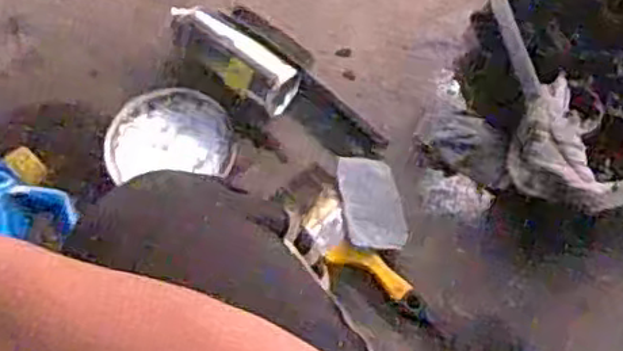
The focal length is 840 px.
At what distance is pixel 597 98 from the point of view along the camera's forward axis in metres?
0.985

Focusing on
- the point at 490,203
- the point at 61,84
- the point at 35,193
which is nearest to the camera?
the point at 35,193

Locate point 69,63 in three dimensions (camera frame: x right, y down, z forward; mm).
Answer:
(-309, -144, 1083)

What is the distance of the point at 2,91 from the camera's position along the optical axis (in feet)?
3.466

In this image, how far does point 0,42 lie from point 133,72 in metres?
0.176

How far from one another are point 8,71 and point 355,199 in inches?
18.73

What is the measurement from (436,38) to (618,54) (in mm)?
223

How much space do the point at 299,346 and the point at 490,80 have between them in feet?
2.247

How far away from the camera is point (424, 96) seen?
1.029 m

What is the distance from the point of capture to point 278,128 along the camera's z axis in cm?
100.5

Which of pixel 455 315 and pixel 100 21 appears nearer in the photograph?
pixel 455 315

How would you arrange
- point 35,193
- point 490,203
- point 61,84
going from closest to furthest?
point 35,193 → point 490,203 → point 61,84

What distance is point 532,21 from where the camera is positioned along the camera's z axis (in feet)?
3.295

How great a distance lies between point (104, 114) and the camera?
105.3cm

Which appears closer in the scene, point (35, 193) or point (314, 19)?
point (35, 193)

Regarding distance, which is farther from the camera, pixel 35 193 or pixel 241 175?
pixel 241 175

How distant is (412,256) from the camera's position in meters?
0.963

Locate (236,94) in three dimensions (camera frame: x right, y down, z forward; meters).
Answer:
(-0.089, -0.097, 1.001)

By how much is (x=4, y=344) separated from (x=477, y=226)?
2.079ft

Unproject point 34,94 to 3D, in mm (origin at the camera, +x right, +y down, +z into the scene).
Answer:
(-346, -102, 1061)

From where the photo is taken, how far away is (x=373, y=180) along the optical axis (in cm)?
98.5

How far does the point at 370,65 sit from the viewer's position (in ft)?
3.467

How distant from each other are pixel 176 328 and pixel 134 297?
3.0 centimetres
